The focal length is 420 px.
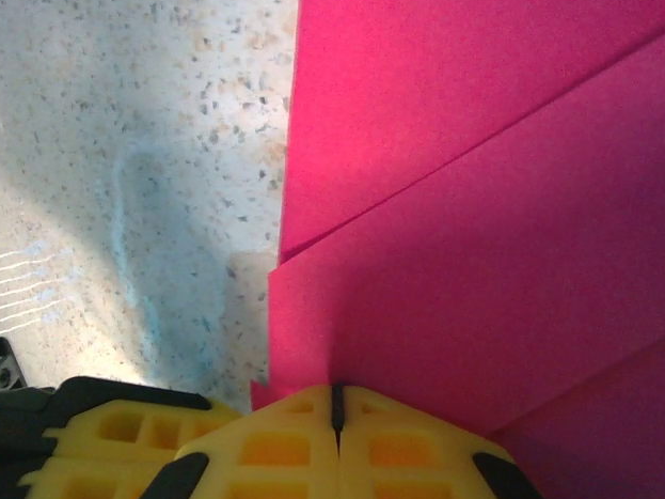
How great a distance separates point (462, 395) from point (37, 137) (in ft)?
0.693

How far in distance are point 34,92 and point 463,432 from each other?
0.685ft

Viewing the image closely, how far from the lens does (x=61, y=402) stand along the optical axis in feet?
0.342

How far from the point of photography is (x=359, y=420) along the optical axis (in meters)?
0.071

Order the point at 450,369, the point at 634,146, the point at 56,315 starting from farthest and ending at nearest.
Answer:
the point at 56,315
the point at 450,369
the point at 634,146

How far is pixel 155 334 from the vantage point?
6.23 inches

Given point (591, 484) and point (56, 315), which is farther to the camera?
point (56, 315)

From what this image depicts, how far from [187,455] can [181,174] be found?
77mm

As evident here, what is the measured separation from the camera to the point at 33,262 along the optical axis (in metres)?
0.257

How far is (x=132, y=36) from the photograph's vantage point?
11.4 cm

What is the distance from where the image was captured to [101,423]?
0.103 m

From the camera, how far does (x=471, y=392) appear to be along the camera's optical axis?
0.227 feet

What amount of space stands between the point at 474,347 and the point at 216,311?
0.080 metres

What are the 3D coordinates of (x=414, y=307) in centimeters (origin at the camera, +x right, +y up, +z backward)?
(1.4, -1.0, -7.2)

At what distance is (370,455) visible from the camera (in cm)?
6.3

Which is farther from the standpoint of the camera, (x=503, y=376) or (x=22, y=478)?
(x=22, y=478)

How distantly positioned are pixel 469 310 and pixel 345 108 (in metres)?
0.039

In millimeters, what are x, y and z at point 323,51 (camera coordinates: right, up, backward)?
(-1, 34, -73)

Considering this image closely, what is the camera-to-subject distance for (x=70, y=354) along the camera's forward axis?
257 millimetres

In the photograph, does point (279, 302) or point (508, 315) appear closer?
point (508, 315)

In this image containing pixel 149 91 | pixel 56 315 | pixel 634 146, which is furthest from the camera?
pixel 56 315

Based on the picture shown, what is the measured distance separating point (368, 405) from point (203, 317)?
7.0cm

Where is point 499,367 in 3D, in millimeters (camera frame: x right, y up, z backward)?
(26, -18, -65)
